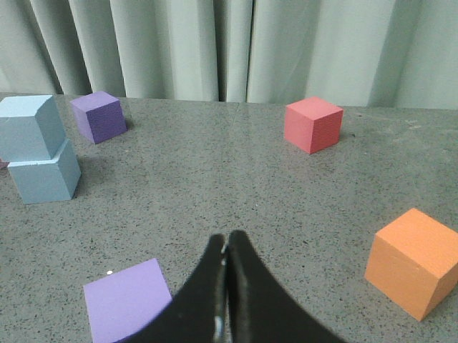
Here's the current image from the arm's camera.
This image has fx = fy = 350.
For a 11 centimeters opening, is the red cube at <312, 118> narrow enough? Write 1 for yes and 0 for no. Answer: 1
